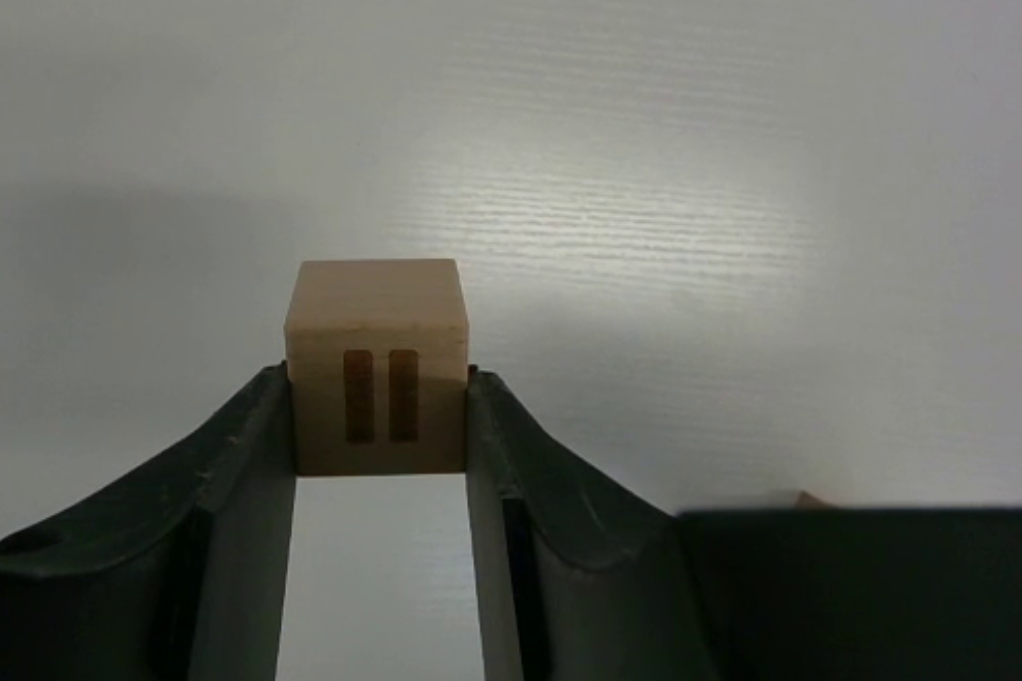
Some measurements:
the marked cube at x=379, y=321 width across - 30 mm
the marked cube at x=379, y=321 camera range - 133 mm
